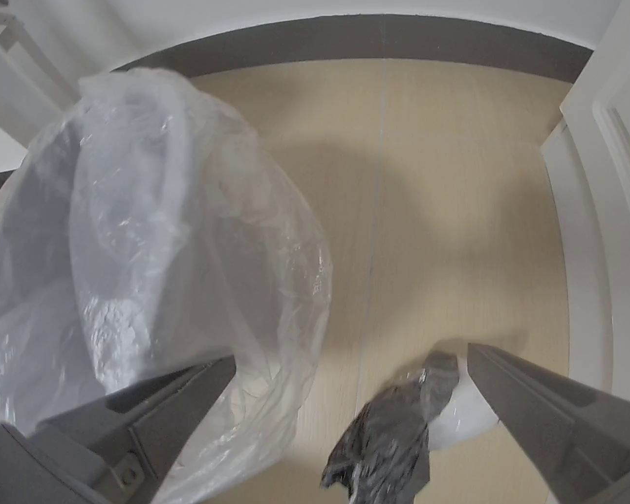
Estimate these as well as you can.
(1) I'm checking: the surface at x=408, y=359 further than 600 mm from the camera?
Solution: No
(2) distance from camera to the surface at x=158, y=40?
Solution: Approx. 407 mm
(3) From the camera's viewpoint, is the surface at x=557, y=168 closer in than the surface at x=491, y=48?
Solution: Yes
